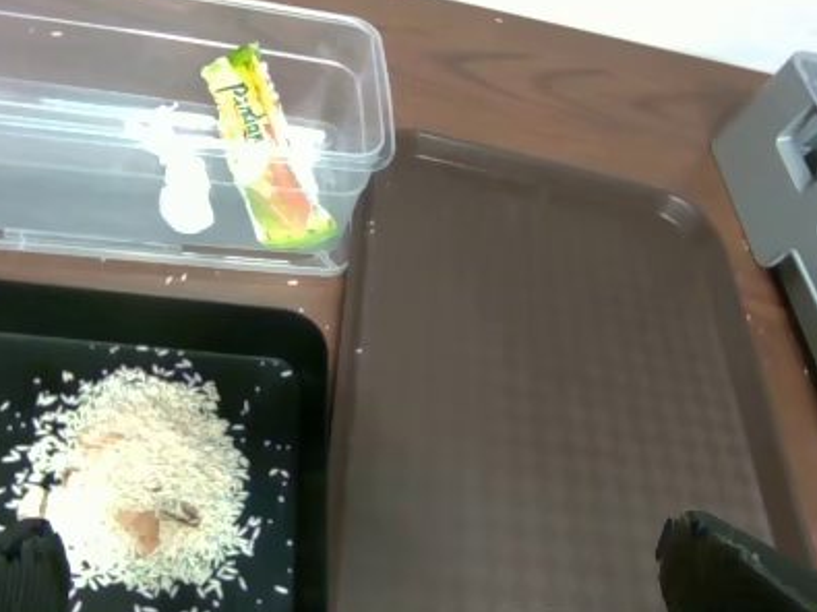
### What lateral correction lines the TCP up with the yellow-green snack wrapper at pixel x=278, y=187?
A) right by 0.046 metres
B) left by 0.046 metres
B

### Quick check: fingertips to the yellow-green snack wrapper at pixel x=278, y=187, along the approach axis, how far?
A) 0.306 metres
B) 0.513 metres
A

